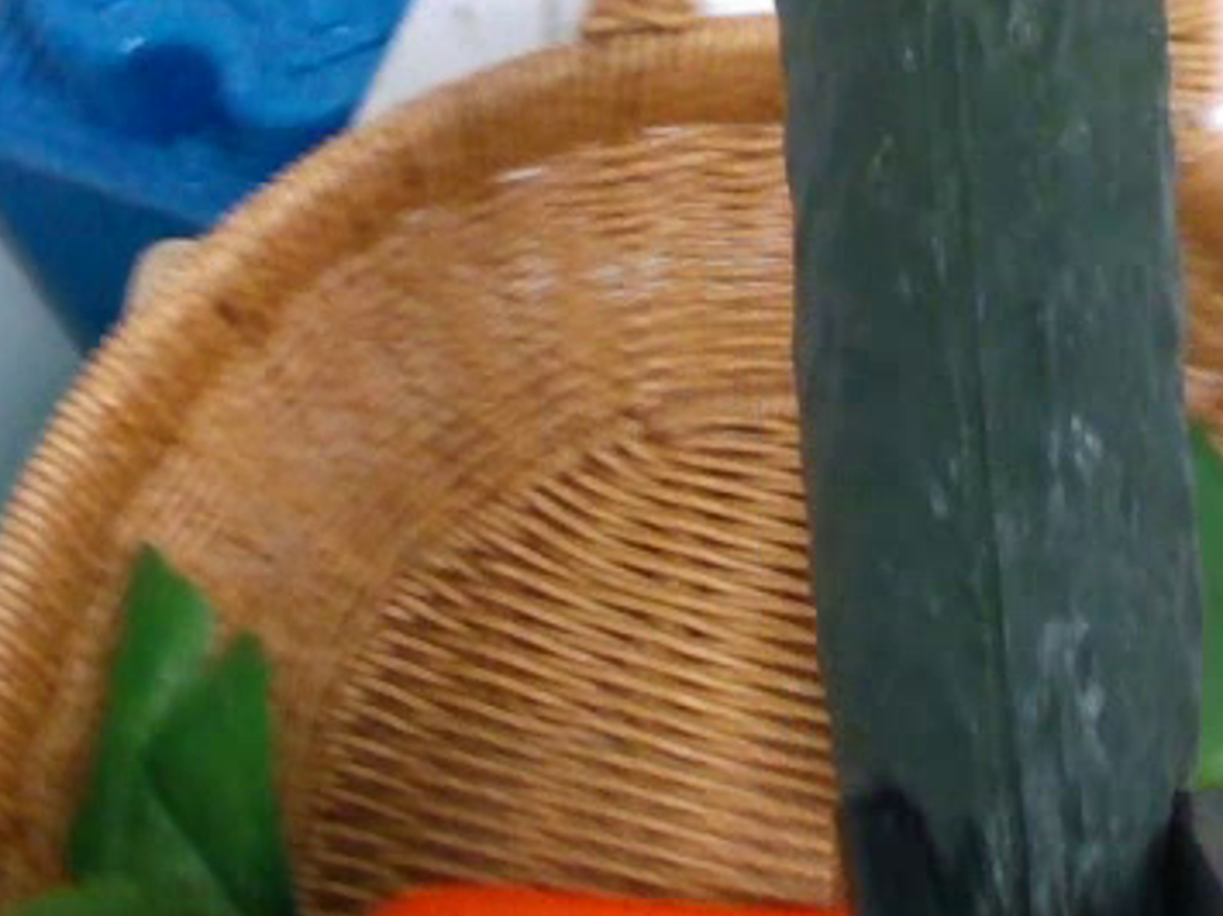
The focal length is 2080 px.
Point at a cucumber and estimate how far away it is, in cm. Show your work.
Location: (990, 470)
Edges: (814, 546), (1196, 524)
Size in the image = sqrt((1196 - 814)**2 + (546 - 524)**2) = 383 px
True size ~ 3.4 cm
Depth = focal length * true size / size in the image = 2080 * 3.4 / 383 = 18.5 cm
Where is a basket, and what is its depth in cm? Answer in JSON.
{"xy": [466, 542], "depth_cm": 39.9}
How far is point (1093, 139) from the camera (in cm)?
17.8
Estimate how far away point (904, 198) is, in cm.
17.8
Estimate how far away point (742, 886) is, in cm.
38.2
